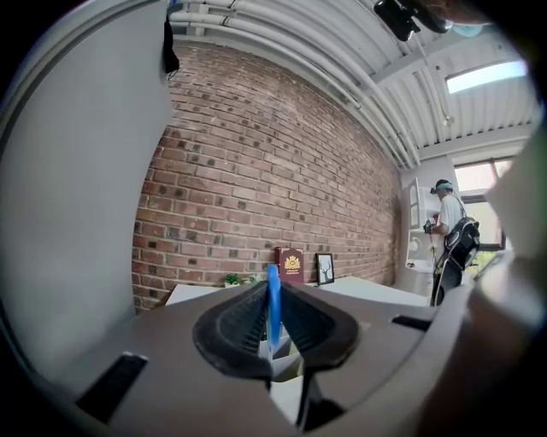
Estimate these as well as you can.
(1) Which is farther from the spot the photo was taken from, the point at (x=337, y=279) or the point at (x=224, y=124)?
Solution: The point at (x=337, y=279)
(2) Give me the depth of the point at (x=216, y=173). Answer in cm. A rough figure will do. Say it as you would aloud.
Solution: Fifty-eight centimetres
(3) Using depth, how far is the point at (x=224, y=124) from the point at (x=337, y=279), in cm? A rough figure will do. Say it as you would aloud.
Solution: One hundred twenty-seven centimetres
(4) Which one is more in the foreground, the point at (x=285, y=140) or the point at (x=179, y=136)?
Solution: The point at (x=179, y=136)
(5) Is the point at (x=364, y=120) more than 55 centimetres from where the picture was taken?
Solution: Yes
